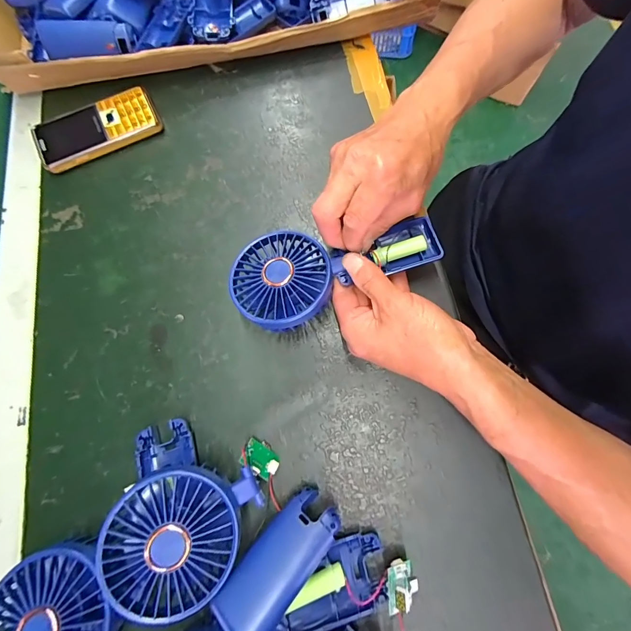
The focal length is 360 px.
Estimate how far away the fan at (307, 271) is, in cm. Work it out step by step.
Edges: (234, 305), (425, 216)
Physical size ≈ 18.5 cm
Size in the image = sqrt((425 - 234)^2 + (305 - 216)^2) = 211 px
Depth = focal length * physical size / size in the image = 360 * 18.5 / 211 = 31.6 cm
